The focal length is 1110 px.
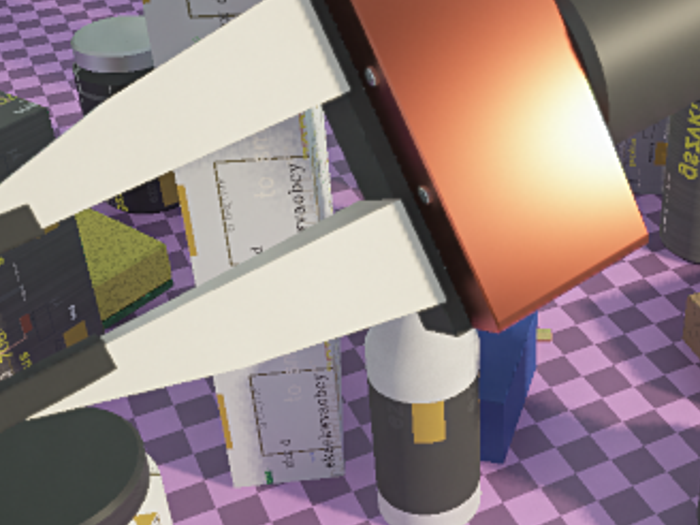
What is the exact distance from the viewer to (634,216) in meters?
0.311

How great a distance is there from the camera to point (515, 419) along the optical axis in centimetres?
58.4

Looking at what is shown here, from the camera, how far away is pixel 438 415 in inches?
19.40

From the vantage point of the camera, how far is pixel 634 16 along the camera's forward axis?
30.2cm

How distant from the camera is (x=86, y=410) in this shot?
17.46 inches

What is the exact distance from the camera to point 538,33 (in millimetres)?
298

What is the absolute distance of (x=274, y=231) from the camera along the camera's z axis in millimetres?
489

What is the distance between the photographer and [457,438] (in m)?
0.506

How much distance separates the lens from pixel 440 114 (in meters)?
0.290
